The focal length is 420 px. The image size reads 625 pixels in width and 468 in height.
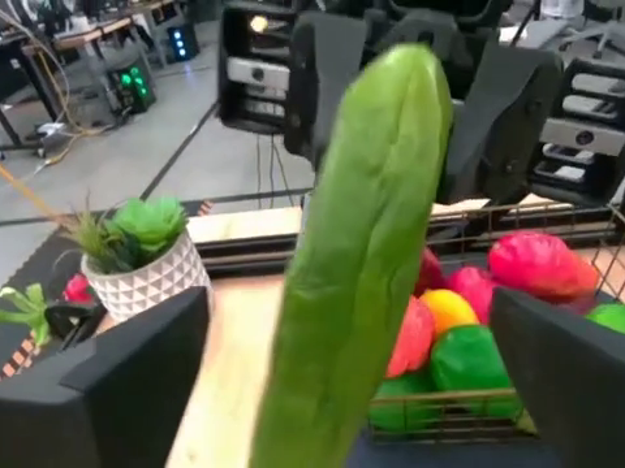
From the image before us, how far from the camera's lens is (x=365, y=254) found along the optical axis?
0.102 metres

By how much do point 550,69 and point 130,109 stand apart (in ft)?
16.250

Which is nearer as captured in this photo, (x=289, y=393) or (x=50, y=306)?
(x=289, y=393)

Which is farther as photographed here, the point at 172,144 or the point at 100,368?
the point at 172,144

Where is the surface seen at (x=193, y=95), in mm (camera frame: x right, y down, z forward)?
(-1350, -1567, 4758)

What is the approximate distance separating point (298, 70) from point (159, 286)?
0.376m

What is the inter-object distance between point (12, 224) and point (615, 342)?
3.536 metres

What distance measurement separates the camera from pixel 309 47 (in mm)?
166

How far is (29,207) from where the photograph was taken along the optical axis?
3061 millimetres

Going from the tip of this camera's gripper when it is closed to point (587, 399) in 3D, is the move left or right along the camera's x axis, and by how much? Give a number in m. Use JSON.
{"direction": "right", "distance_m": 0.040}

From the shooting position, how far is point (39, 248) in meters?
2.497

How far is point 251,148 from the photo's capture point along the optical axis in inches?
128.42

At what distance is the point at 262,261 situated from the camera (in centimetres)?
62.1

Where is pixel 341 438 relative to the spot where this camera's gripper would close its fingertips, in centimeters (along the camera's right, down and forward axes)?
(-0.1, 3.6, 0.6)

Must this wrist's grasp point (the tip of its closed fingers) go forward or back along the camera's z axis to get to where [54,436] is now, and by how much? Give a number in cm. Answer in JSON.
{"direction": "back", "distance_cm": 5.7}

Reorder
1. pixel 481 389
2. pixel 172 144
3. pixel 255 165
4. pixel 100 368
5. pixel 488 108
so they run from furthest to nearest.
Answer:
pixel 172 144 > pixel 255 165 > pixel 481 389 > pixel 488 108 > pixel 100 368

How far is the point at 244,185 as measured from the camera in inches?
109.30

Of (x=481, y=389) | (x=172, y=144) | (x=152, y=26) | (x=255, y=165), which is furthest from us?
(x=152, y=26)

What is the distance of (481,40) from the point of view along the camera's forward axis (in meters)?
0.173

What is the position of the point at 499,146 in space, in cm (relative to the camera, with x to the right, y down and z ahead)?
(7.3, -3.4, 16.5)

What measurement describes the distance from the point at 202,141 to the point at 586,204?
3654 mm

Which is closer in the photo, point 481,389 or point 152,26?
point 481,389

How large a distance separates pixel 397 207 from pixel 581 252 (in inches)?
21.88

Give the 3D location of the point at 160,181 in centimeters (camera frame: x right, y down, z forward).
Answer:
(-110.3, -38.3, 305.1)

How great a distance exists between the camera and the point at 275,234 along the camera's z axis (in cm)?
69.2

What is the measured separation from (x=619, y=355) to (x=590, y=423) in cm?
1.4

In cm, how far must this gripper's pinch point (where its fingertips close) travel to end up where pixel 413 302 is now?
25.4
